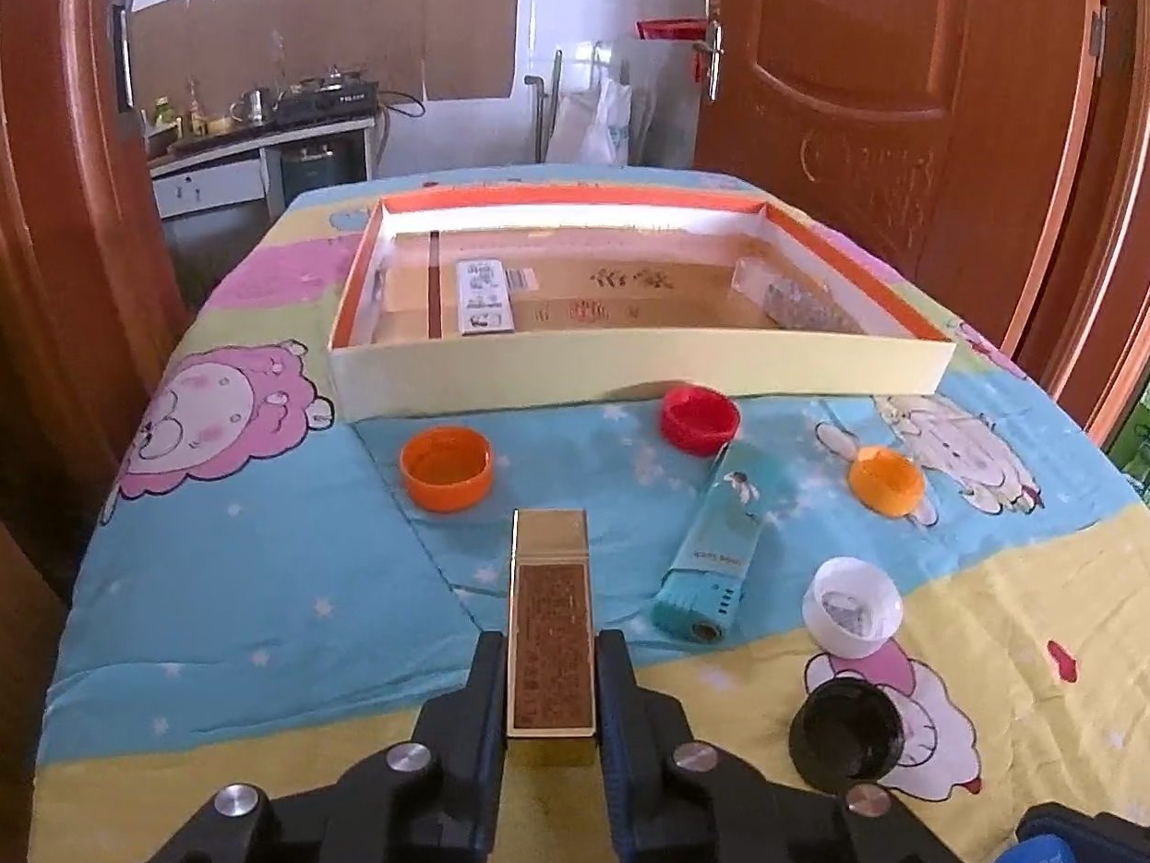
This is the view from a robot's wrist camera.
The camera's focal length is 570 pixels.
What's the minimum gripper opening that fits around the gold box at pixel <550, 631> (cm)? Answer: Approximately 1.8 cm.
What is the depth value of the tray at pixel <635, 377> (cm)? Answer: 21.9 cm or so.
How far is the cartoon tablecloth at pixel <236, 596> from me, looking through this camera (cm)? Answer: It's 14.8 cm away.
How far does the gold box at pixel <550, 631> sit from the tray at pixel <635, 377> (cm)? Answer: Estimated: 13.2 cm.
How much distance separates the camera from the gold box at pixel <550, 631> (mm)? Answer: 116 mm.
